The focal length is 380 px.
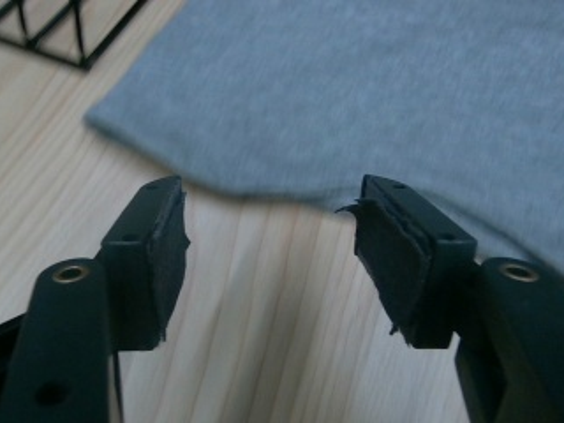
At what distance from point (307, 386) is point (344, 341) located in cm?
1.9

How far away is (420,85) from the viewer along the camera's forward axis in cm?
17.8

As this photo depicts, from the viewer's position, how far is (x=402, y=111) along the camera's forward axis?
171 millimetres

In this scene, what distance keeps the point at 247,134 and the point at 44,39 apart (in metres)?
0.119

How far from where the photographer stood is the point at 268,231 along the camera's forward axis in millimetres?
143

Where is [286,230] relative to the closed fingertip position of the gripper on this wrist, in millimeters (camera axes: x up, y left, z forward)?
(-5, -2, 32)

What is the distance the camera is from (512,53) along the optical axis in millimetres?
193

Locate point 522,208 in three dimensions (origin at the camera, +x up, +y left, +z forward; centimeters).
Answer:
(0.1, -9.0, 15.2)

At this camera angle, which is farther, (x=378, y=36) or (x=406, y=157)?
(x=378, y=36)

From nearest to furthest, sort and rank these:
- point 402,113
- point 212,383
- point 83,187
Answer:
point 212,383 → point 83,187 → point 402,113

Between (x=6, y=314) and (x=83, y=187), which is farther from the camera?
(x=83, y=187)

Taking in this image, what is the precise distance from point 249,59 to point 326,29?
4.3cm

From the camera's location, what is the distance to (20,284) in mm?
126

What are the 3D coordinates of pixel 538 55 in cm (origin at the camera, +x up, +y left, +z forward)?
(7.4, -12.1, 19.3)

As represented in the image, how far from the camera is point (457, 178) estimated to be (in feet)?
0.512

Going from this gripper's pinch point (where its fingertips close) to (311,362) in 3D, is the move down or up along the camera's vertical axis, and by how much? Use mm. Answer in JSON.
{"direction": "down", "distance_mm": 47}

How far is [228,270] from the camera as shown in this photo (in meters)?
0.135

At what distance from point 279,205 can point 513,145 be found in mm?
101

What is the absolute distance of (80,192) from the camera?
5.66 inches

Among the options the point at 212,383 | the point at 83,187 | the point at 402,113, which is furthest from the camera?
the point at 402,113

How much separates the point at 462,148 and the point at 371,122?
38 millimetres

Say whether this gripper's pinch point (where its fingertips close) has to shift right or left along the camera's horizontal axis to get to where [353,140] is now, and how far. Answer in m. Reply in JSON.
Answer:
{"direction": "right", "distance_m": 0.030}

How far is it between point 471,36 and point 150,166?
16.7cm

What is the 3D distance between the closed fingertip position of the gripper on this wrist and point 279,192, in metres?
0.039

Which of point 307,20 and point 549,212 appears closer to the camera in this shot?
point 549,212

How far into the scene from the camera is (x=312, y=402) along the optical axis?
120 mm

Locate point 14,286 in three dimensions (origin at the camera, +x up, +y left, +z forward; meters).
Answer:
(-0.026, 0.094, 0.125)
